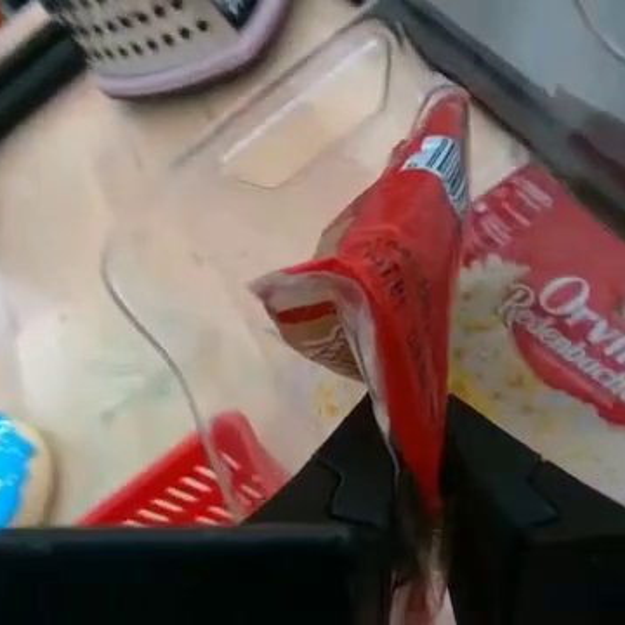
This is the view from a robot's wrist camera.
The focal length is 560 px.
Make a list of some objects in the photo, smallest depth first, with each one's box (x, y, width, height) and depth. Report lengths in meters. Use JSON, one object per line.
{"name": "red plastic basket", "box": [80, 411, 206, 117], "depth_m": 0.205}
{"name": "clear plastic bin", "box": [104, 19, 422, 455], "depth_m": 0.323}
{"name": "grater", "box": [43, 0, 247, 97], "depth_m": 0.361}

